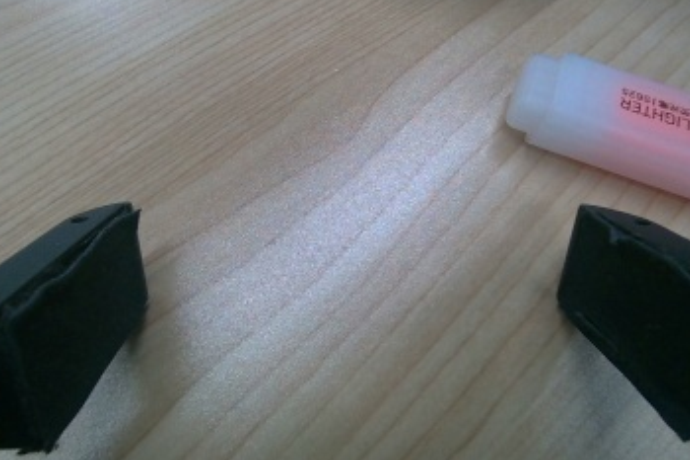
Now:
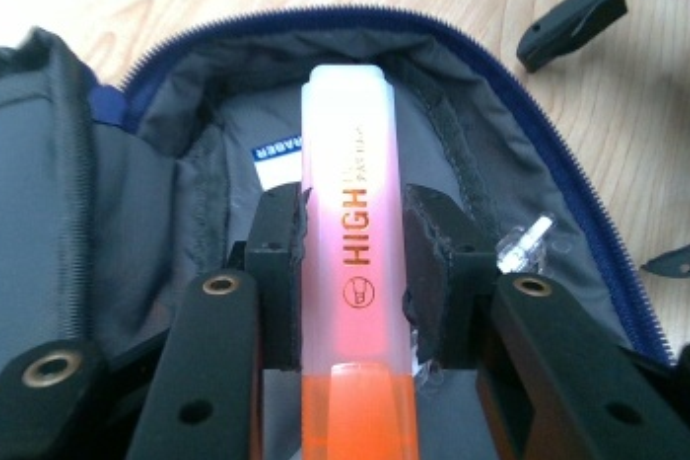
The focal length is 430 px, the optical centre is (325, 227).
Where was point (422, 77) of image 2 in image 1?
out of view
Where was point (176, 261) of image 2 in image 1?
out of view
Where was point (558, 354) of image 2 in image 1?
on the gripper
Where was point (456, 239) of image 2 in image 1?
moved
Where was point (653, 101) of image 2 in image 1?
out of view
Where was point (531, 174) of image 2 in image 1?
out of view
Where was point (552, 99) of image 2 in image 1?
out of view
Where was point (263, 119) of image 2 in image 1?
out of view
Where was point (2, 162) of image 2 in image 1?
out of view
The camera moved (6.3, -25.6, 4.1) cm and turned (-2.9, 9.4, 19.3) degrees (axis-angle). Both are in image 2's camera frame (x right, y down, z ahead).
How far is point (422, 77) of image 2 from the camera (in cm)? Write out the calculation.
Same point in image 1: out of view, so can't triangulate
Estimated depth ≈ 15.8 cm
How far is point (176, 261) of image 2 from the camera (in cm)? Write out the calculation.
Same point in image 1: out of view, so can't triangulate
Estimated depth ≈ 14.2 cm
